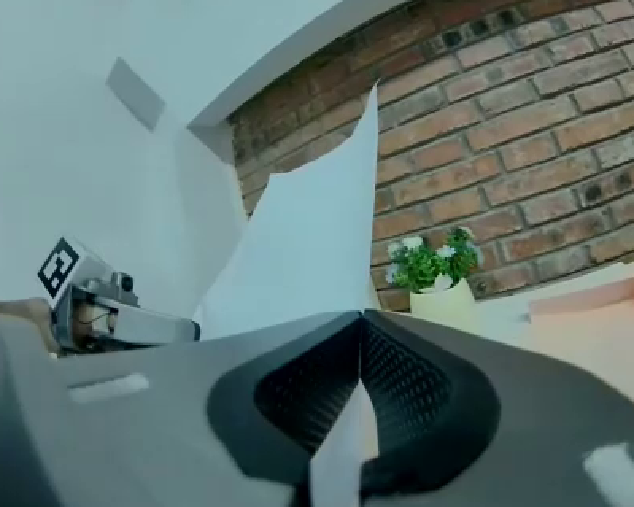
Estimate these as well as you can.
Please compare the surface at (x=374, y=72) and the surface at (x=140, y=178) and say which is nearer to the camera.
surface at (x=374, y=72)
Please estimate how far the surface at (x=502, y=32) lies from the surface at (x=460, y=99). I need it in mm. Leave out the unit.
188
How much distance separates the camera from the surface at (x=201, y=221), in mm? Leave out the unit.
688
